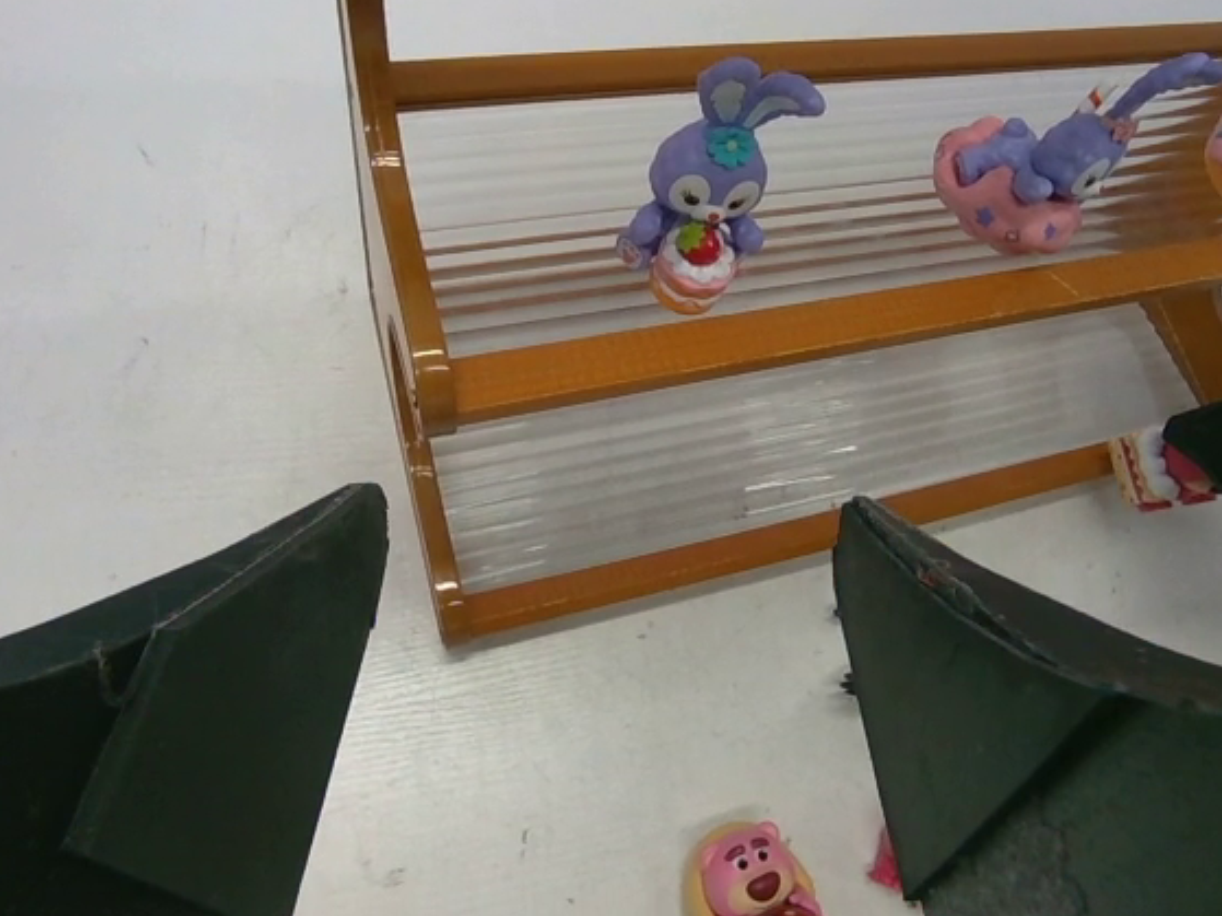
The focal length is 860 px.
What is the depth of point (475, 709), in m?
0.370
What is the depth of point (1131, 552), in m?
0.474
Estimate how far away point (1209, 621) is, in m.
0.465
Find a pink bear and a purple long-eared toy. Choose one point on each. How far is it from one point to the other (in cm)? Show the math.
Pink bear: pixel (750, 871), depth ≈ 33.2 cm
Purple long-eared toy: pixel (691, 237), depth ≈ 26.8 cm
Difference in the image plane ≈ 23.5 cm
Depth difference = 33.2 - 26.8 = 6.4 cm
Total distance = sqrt(difference in the image plane^2 + depth difference^2) = sqrt(23.5^2 + 6.4^2) = 24.4 cm
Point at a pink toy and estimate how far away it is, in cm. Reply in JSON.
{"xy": [987, 210], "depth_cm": 31.3}
